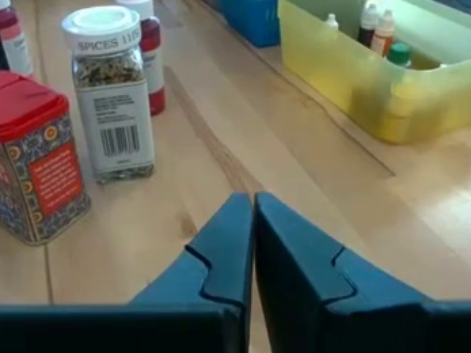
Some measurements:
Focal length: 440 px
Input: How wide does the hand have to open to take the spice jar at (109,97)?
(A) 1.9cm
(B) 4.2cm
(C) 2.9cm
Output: (B)
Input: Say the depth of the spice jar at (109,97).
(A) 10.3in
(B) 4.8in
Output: (A)
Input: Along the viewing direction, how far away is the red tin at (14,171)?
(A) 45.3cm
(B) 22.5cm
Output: (B)
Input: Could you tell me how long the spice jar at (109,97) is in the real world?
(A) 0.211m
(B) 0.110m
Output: (B)
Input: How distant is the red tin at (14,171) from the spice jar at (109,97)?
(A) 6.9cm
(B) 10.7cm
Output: (A)
